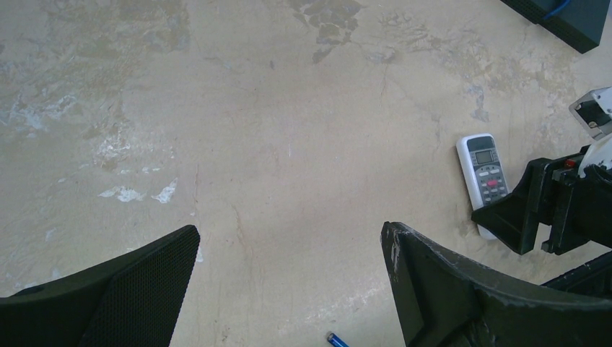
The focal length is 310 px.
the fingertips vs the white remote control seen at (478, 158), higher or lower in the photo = Lower.
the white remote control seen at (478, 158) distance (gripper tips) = 34.6cm.
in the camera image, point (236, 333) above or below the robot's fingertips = Below.
